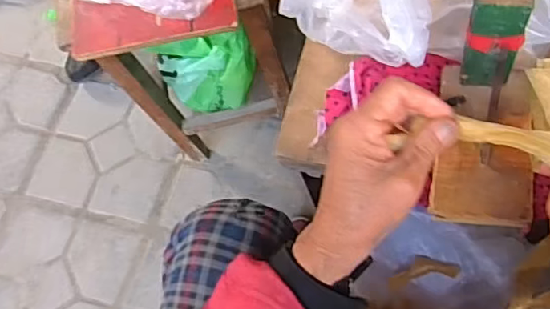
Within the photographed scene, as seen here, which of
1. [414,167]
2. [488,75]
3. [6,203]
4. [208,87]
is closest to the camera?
[414,167]

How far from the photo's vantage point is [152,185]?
3.279 feet

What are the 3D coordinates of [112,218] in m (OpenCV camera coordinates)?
(-0.270, 0.105, 0.989)

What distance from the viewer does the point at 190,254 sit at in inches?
17.19

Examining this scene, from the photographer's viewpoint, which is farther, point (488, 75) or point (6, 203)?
point (6, 203)

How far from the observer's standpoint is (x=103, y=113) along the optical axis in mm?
1068

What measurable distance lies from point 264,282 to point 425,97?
15.6 cm

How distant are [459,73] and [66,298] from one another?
759 mm

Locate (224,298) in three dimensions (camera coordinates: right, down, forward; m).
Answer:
(-0.031, 0.094, 0.376)

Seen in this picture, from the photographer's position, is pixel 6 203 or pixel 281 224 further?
pixel 6 203

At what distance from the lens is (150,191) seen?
99.7cm

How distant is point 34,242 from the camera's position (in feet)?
3.264

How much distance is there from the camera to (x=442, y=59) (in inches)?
18.33

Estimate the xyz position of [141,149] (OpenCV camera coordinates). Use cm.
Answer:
(-23.5, -1.3, 102.7)

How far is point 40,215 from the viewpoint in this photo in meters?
1.012

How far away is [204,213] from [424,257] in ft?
0.818

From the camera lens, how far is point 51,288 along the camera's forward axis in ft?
3.146

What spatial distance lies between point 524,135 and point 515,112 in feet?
0.476

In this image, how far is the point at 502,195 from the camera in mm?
410

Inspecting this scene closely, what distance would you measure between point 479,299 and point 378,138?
1.199 ft

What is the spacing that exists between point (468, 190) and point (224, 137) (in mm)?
634

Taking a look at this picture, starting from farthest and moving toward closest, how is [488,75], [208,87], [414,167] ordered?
[208,87]
[488,75]
[414,167]
